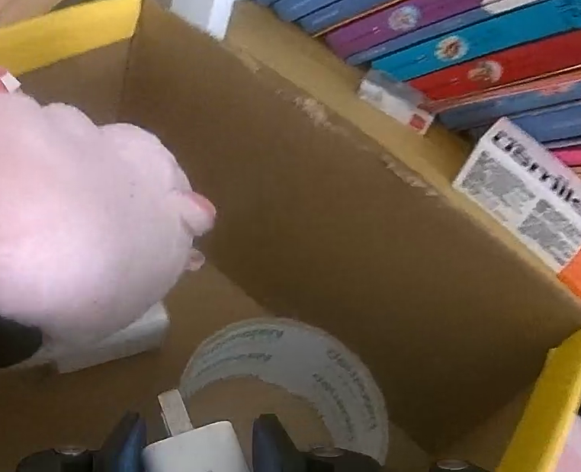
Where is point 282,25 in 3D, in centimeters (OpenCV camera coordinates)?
(-0.2, -16.5, 42.8)

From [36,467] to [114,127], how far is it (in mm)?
116

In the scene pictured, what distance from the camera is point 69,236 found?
0.415ft

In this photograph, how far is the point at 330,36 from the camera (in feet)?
1.361

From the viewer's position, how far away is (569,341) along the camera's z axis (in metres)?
0.182

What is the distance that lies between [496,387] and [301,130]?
0.126 m

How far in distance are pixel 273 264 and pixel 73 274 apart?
0.141 m

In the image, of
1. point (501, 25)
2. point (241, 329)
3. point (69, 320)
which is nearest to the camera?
point (69, 320)

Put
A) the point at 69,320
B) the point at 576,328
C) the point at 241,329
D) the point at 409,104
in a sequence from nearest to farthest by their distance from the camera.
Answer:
the point at 69,320 < the point at 576,328 < the point at 241,329 < the point at 409,104

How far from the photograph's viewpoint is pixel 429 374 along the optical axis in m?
0.230

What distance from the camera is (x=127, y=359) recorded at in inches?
9.54

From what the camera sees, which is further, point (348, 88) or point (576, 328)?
point (348, 88)

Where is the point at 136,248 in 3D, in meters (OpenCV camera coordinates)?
(-0.041, 0.003, 0.150)

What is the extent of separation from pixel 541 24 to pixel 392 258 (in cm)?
21.3

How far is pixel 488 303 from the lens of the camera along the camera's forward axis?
20.1cm

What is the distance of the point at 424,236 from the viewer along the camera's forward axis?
20.7 centimetres

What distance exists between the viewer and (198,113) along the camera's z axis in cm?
24.7

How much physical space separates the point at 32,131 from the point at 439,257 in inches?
5.73

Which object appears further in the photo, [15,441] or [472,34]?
[472,34]

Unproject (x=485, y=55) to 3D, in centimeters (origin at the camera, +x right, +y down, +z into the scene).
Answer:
(13.3, -12.1, 35.3)

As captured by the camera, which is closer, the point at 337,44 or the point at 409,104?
the point at 409,104

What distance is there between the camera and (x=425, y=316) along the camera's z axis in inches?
8.65

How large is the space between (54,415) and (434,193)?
6.90 inches
